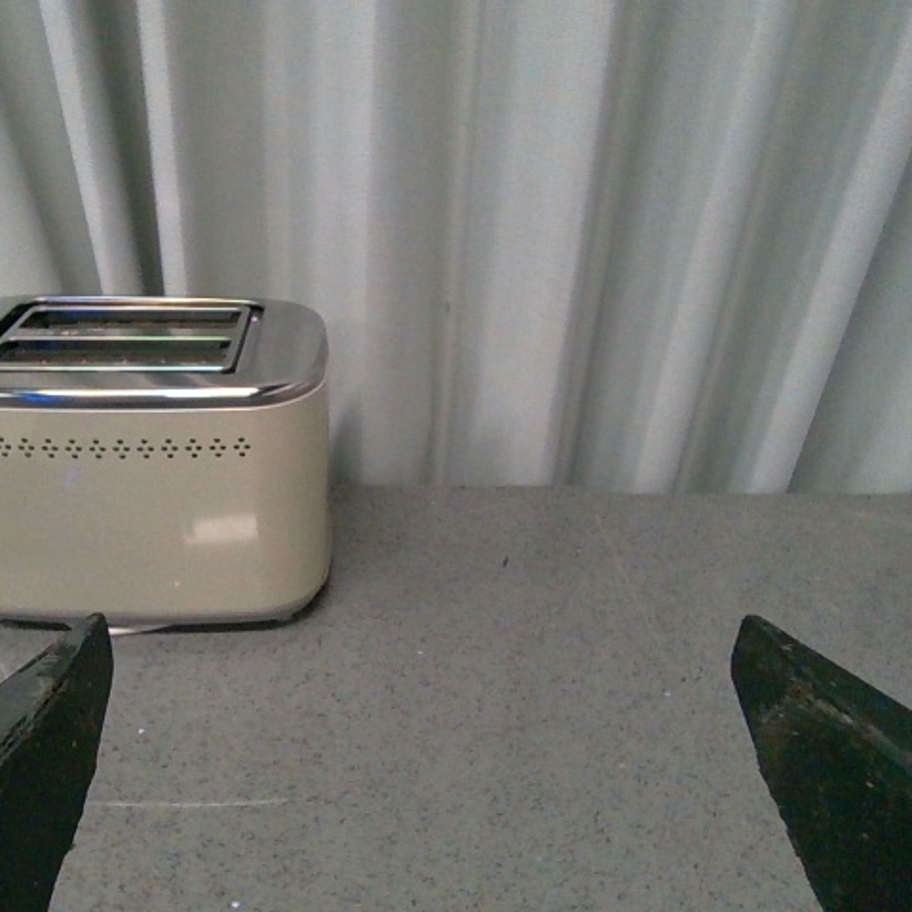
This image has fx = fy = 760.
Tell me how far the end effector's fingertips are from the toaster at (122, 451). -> 34.7 cm
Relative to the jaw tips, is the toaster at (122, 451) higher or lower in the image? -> higher
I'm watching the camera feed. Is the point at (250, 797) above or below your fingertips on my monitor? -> below
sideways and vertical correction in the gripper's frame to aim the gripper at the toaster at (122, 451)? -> left 13.3 cm and down 13.4 cm
